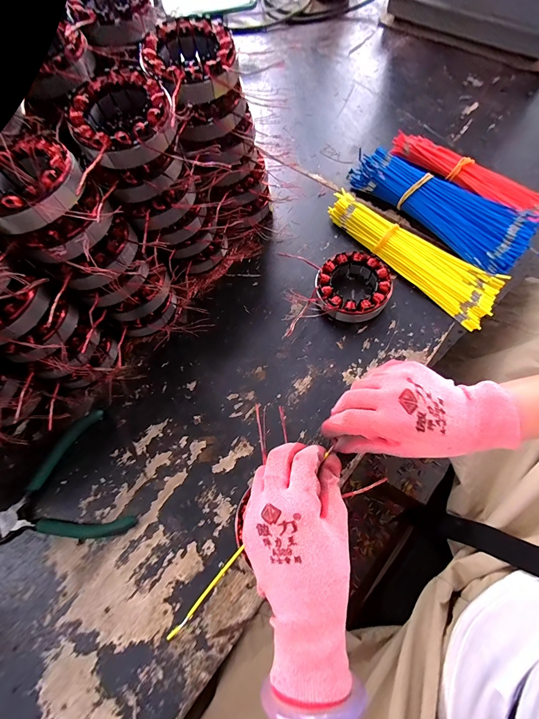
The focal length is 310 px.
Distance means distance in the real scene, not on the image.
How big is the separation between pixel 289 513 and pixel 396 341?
9.33 inches

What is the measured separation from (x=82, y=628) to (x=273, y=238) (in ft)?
1.547

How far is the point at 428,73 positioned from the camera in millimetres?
561

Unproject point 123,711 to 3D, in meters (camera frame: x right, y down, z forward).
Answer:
(-0.118, 0.284, 0.248)

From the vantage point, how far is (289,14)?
66.2 cm

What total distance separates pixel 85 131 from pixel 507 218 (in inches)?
18.44

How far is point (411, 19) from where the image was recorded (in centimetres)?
60.1

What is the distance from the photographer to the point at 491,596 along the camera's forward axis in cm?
30.9

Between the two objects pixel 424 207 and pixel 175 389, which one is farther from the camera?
pixel 424 207

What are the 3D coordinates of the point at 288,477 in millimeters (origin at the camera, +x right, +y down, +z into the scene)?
(15, 93, 240)

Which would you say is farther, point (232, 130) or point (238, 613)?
point (232, 130)

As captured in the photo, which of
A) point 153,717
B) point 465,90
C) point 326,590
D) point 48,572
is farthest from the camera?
point 465,90

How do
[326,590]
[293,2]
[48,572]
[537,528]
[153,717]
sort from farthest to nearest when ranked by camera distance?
[293,2] > [537,528] > [48,572] > [153,717] > [326,590]

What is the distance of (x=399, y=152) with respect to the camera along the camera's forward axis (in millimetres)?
466

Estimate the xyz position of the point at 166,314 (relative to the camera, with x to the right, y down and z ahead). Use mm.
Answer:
(-126, -56, 378)

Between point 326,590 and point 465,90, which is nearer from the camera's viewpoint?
point 326,590

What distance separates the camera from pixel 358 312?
1.150 feet

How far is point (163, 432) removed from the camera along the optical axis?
13.41 inches

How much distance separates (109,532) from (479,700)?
35.8 cm

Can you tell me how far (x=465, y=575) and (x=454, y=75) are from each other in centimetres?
79.0

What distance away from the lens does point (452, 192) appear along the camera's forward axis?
40.7cm

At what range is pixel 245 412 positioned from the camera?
0.341m

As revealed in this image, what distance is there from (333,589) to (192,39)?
0.486 metres
